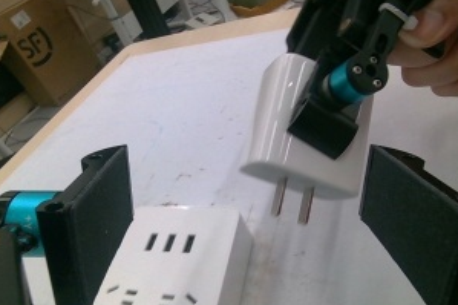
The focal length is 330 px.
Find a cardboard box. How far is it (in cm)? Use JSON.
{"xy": [49, 59], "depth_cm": 228.7}
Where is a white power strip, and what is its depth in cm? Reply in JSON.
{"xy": [166, 304], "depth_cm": 18.2}
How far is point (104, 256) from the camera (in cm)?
8.6
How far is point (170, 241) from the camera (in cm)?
21.3
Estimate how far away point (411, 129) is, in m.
0.251
